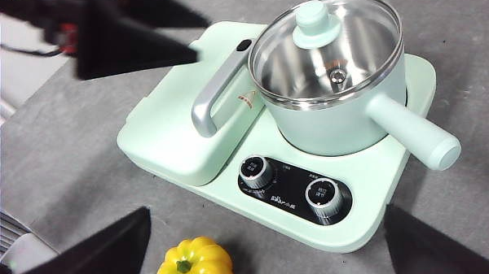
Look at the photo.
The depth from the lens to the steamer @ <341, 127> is 35 centimeters.
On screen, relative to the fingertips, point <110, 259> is lower.
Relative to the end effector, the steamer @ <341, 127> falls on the right.
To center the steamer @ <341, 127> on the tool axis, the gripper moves 7 centimeters right and 5 centimeters down.
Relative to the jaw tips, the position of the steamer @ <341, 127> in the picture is higher.
